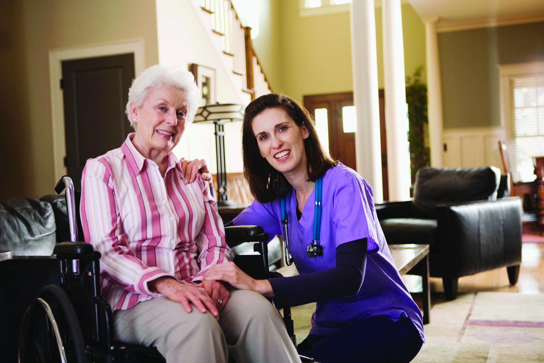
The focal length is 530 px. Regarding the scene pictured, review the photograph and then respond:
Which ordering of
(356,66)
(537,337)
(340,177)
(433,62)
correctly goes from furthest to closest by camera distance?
(433,62), (356,66), (537,337), (340,177)

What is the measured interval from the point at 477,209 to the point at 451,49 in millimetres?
5694

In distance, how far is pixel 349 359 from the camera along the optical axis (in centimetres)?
147

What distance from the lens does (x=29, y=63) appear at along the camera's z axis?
5.56m

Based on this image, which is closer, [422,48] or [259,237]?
[259,237]

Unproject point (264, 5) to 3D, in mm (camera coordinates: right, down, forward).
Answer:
(-131, -2988, 9037)

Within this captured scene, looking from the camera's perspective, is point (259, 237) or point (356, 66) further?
point (356, 66)

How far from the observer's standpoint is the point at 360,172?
208 inches

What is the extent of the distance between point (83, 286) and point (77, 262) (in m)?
0.15

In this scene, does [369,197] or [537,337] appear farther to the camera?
[537,337]

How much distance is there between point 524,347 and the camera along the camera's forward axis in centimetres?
263

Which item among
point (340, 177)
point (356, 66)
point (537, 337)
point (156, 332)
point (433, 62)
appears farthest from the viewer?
point (433, 62)

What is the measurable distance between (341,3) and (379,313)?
8.69 metres

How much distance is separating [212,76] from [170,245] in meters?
4.78

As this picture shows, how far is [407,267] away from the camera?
254 cm

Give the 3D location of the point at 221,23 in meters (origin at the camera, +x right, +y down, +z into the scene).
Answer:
(-0.62, -1.93, 6.51)

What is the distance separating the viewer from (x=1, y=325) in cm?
193

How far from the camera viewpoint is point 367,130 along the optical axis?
517cm

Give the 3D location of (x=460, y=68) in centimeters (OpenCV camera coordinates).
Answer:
(308, -185, 870)

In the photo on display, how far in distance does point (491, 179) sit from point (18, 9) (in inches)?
195

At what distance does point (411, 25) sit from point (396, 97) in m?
3.55

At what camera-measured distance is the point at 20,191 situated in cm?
562

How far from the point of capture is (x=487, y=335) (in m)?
2.88
